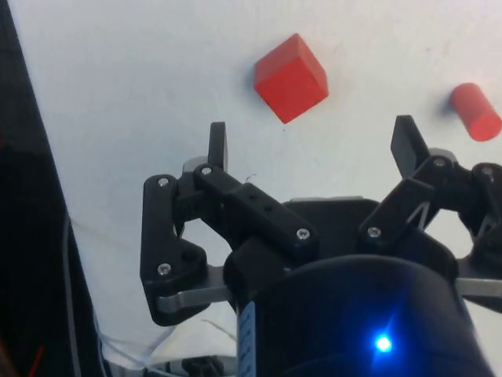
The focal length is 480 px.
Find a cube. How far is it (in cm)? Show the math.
Location: (290, 76)
Edges: (263, 100), (317, 60)
Apparent size = sqrt((317 - 263)^2 + (100 - 60)^2) = 67 px
Real size ≈ 6.3 cm
Depth = focal length * real size / apparent size = 480 * 6.3 / 67 = 45.1 cm
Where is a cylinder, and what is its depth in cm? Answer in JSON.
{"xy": [475, 111], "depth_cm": 42.9}
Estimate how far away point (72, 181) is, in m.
0.578
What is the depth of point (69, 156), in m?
0.555
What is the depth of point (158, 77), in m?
0.481
